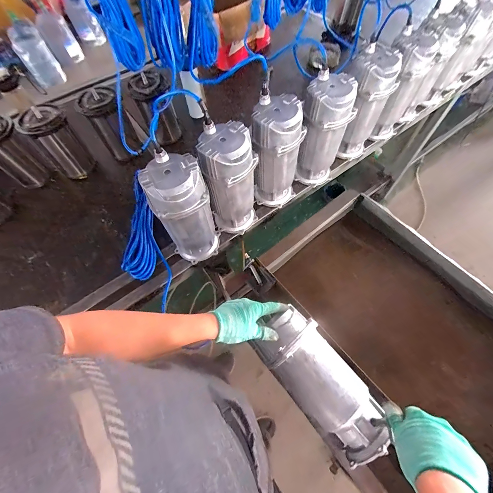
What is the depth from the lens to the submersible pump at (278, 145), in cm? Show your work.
Opposite edges: (266, 84), (272, 207)
Real size across the view ≈ 34.4 cm
Size in the image = √((272 - 266)² + (207 - 84)²) = 123 px
Focal length ≈ 250 px
Distance from the camera = focal length × real size / size in the image = 250 × 34.4 / 123 = 69.9 cm
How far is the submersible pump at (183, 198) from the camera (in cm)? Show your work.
Opposite edges: (158, 147), (206, 259)
Real size across the view ≈ 30.5 cm
Size in the image = √((206 - 158)² + (259 - 147)²) = 122 px
Distance from the camera = focal length × real size / size in the image = 250 × 30.5 / 122 = 62.5 cm
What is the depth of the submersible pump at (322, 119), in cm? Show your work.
Opposite edges: (327, 67), (312, 185)
Real size across the view ≈ 35.0 cm
Size in the image = √((327 - 312)² + (185 - 67)²) = 119 px
Distance from the camera = focal length × real size / size in the image = 250 × 35.0 / 119 = 73.5 cm
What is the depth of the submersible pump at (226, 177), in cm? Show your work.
Opposite edges: (212, 122), (243, 231)
Real size across the view ≈ 30.2 cm
Size in the image = √((243 - 212)² + (231 - 122)²) = 113 px
Distance from the camera = focal length × real size / size in the image = 250 × 30.2 / 113 = 66.8 cm
